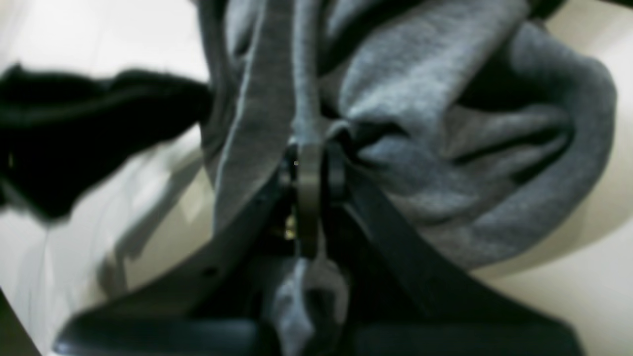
Check if the spot at pixel (586, 22) is closer to camera than the spot at pixel (144, 241).
Answer:
Yes
Would you say the spot at pixel (609, 251) or the spot at pixel (122, 25) is farther from the camera?
Answer:
The spot at pixel (122, 25)
Estimate depth: the spot at pixel (187, 229).
Answer:
Around 18.8 cm
please estimate depth for the spot at pixel (142, 161)
Answer:
Around 21.8 cm
The spot at pixel (83, 261) is how far from the camera?
Answer:
Around 23.3 cm
